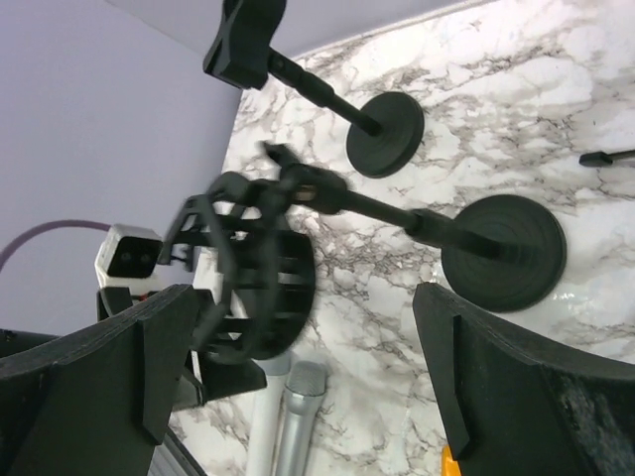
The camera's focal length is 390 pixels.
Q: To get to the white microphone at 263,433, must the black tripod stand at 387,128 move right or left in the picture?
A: left
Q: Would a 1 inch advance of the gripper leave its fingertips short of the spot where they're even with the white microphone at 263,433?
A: yes
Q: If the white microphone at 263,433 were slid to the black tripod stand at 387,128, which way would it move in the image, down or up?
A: up
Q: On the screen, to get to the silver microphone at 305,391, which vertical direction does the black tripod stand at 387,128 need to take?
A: down
